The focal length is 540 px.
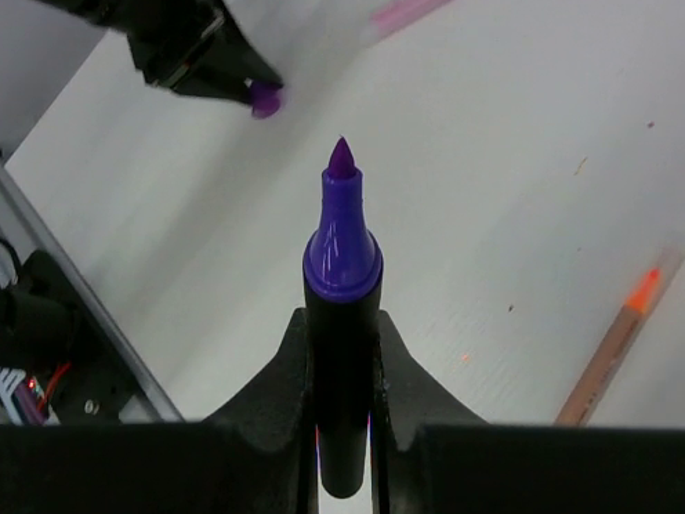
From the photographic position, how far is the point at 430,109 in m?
0.384

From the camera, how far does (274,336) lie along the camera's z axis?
1.265 feet

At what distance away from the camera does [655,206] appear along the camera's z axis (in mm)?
299

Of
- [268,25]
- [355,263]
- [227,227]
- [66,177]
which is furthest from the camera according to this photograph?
[66,177]

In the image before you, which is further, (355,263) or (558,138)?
(558,138)

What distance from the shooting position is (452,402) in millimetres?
87

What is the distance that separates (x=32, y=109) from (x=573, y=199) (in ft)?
2.072

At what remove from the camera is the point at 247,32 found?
19.52 inches

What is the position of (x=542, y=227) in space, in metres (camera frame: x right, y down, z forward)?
(0.121, -0.018, 0.324)

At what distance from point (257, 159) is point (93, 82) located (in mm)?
268

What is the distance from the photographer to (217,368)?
0.399 meters

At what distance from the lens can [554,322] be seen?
1.001 ft

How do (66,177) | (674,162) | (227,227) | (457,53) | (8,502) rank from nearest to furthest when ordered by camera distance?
1. (8,502)
2. (674,162)
3. (457,53)
4. (227,227)
5. (66,177)

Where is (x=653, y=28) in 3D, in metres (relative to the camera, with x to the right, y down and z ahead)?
(0.196, -0.144, 0.330)

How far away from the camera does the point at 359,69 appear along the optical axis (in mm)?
424

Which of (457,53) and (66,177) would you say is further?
(66,177)

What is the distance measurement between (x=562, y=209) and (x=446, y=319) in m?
0.097

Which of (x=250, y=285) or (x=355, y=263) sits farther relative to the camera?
(x=250, y=285)

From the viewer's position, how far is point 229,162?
456 mm

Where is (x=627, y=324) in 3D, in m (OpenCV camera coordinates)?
(0.151, 0.035, 0.281)

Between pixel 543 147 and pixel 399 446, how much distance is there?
316 millimetres

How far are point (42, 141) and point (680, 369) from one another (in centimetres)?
62.6

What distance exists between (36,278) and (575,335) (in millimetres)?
461
